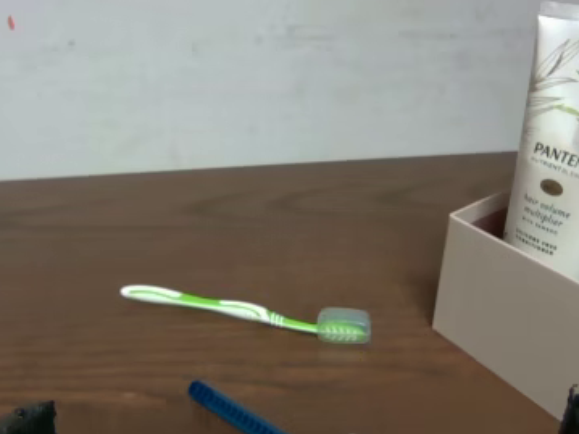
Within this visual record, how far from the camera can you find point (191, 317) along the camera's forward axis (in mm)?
381

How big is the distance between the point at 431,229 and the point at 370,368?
19.2 centimetres

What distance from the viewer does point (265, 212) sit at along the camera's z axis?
0.520 meters

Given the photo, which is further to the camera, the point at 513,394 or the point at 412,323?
the point at 412,323

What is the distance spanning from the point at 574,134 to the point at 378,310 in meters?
0.180

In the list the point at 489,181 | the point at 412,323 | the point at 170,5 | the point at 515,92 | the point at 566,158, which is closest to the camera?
the point at 566,158

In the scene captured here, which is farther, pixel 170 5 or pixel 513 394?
pixel 170 5

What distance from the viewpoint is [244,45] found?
1.822 feet

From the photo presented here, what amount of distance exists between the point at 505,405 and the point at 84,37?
0.500 metres

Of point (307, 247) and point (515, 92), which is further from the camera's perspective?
point (515, 92)

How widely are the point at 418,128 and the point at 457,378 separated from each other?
1.199 feet

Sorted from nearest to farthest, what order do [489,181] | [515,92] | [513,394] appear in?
[513,394] → [489,181] → [515,92]

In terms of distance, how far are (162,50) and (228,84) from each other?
7.5 centimetres

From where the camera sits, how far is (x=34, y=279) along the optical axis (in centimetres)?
42.6

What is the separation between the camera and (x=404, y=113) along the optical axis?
2.004ft

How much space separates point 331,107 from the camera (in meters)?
0.598

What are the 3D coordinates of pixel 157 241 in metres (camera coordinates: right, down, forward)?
(-0.119, 0.022, 0.476)

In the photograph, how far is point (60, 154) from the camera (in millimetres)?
589

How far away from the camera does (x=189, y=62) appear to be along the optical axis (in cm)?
55.7

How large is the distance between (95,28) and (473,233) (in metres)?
0.424

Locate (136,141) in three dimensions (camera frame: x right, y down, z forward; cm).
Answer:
(-17.1, -8.4, 59.2)

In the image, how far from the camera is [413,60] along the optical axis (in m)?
0.581

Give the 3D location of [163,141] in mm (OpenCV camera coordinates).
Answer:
(-141, -84, 596)
